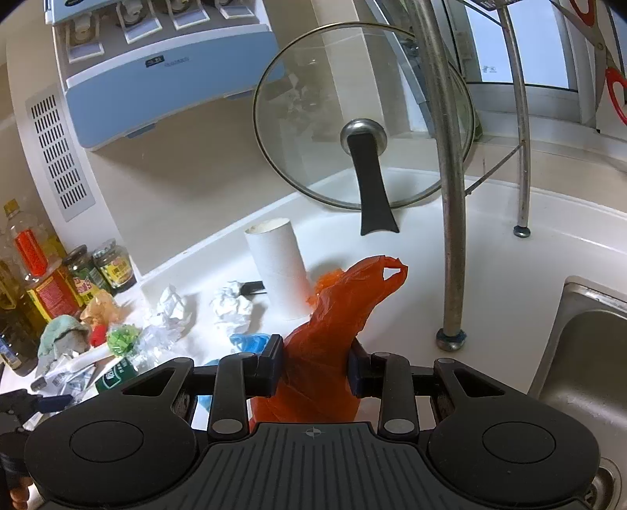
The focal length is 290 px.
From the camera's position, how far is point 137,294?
491 mm

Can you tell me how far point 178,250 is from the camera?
0.42 m

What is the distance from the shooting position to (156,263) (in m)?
0.41

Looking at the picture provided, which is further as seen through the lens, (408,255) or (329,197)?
(329,197)

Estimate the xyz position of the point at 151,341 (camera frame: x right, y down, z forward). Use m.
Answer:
(-0.201, 0.090, 0.331)

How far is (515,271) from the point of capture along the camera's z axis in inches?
11.37

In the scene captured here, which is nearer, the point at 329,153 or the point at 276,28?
the point at 276,28

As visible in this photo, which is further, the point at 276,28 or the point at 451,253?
the point at 276,28

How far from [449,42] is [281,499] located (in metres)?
0.68

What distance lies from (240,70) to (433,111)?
0.30 m

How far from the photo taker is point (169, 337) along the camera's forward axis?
0.34 meters

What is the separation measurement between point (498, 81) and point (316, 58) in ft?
1.18

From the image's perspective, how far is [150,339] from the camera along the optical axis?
1.081 ft

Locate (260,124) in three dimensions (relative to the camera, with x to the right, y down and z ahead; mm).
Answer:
(-75, -229, 413)

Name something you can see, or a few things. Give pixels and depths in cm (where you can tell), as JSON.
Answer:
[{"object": "sink", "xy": [588, 353]}, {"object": "orange bag", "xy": [333, 314], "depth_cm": 12.6}]

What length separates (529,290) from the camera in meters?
0.26

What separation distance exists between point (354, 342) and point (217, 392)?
0.07 metres

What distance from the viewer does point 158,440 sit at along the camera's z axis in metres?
0.05
